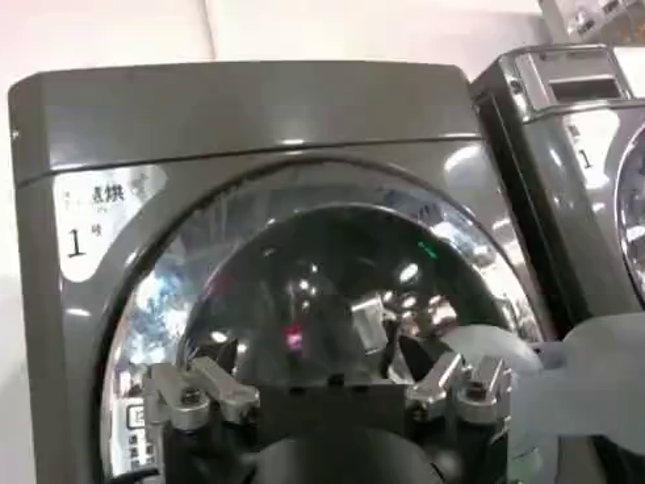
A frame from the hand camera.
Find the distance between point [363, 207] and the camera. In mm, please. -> 214 millimeters
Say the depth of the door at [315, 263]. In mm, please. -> 224 millimeters
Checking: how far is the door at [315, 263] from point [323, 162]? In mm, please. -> 51 millimeters
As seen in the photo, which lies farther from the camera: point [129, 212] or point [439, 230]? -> point [439, 230]
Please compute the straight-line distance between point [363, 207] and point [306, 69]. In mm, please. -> 78 millimeters
